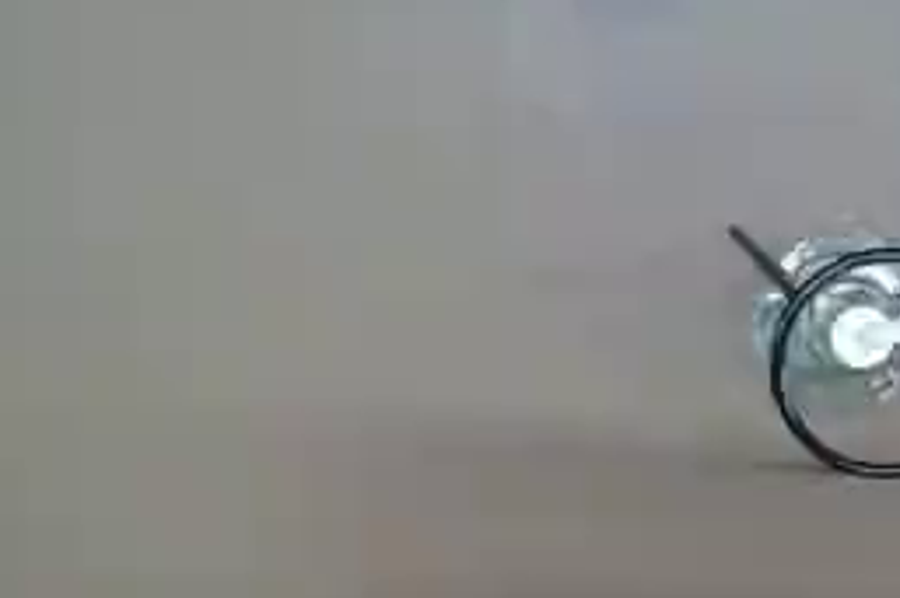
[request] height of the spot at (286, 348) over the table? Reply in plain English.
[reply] Relative to the table, the height of the spot at (286, 348) is 0.0 centimeters.
